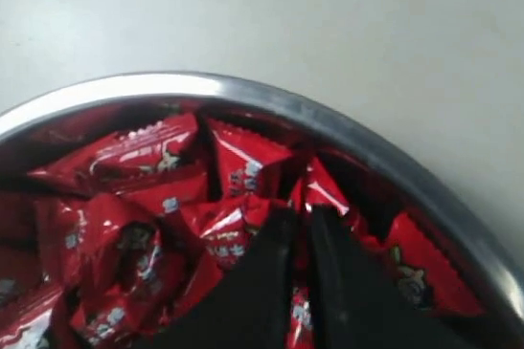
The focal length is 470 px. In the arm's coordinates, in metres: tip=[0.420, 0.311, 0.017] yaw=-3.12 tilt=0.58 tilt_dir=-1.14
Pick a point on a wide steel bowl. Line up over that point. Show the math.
Wide steel bowl: at (508, 294)
Where the gripper would land: (329, 229)
Offset right in the image ≈ 0.048 m
Offset up in the image ≈ -0.010 m
Image right, in the arm's axes = (cos(yaw), sin(yaw)) = (cos(-3.12), sin(-3.12)) = (-1.000, -0.022)
Image up, in the arm's axes = (-sin(yaw), cos(yaw)) = (0.022, -1.000)
Move = offset right × image right + offset up × image up = 0.048 × (-1.000, -0.022) + (-0.010) × (0.022, -1.000) = (-0.048, 0.009) m
Target = tip + move = (0.420, 0.311) + (-0.048, 0.009) = (0.372, 0.320) m
Length of the move = √((-0.048)² + 0.009²) = 0.049 m
Lined up before the move (within 0.02 m)? 0.049 ≥ 0.02, so no
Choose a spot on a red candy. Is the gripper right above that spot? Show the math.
Red candy: at (428, 282)
Where the gripper would land: (329, 229)
Offset right in the image ≈ 0.031 m
Offset up in the image ≈ -0.011 m
Image right, in the arm's axes = (cos(yaw), sin(yaw)) = (cos(-3.12), sin(-3.12)) = (-1.000, -0.022)
Image up, in the arm's axes = (-sin(yaw), cos(yaw)) = (0.022, -1.000)
Move = offset right × image right + offset up × image up = 0.031 × (-1.000, -0.022) + (-0.011) × (0.022, -1.000) = (-0.031, 0.010) m
Target = tip + move = (0.420, 0.311) + (-0.031, 0.010) = (0.389, 0.321) m
Length of the move = √((-0.031)² + 0.010²) = 0.033 m
Lined up (within 0.02 m)? 0.033 ≥ 0.02, so no
